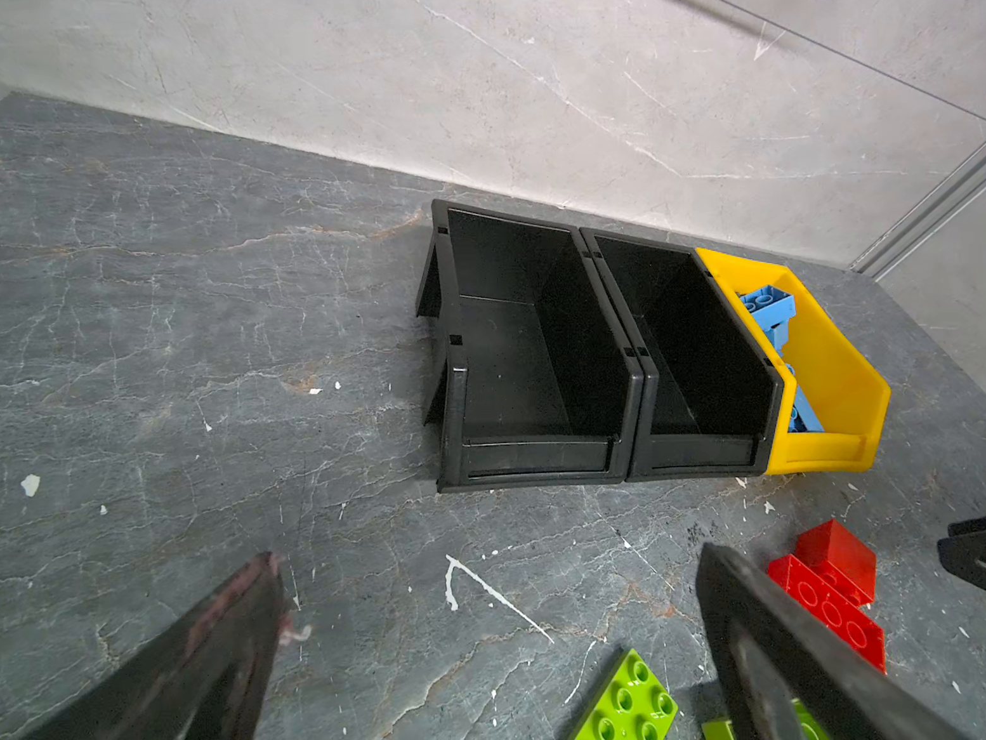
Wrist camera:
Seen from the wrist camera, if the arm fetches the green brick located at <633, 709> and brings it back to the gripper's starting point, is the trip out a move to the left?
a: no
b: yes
a

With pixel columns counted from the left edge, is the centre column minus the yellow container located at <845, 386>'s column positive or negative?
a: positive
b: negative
b

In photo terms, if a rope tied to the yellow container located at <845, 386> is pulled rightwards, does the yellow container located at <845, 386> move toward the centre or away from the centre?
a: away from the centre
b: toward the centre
a

